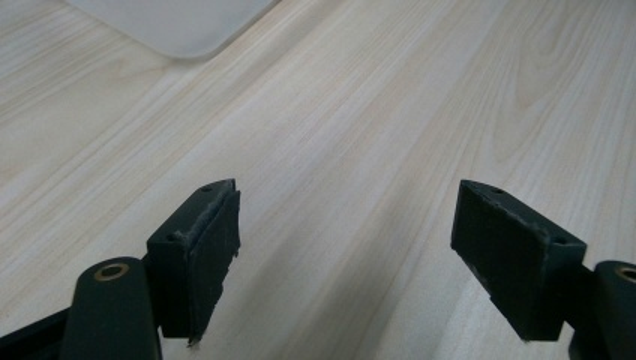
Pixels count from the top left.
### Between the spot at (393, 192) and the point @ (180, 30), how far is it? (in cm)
15

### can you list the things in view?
there's a pale wood-grain surface, two black gripper fingers and part of a whitish, round-cornered object.

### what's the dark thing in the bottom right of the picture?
a black gripper finger

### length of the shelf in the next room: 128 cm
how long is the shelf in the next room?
the shelf in the next room is 128 cm long.

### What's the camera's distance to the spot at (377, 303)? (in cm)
12

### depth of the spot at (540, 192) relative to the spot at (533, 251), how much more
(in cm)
8

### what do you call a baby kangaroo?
a baby kangaroo is called a joey.

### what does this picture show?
it shows a gripper's open black jaws over a light wood-grain surface, with the corner of something pale at the top edge.

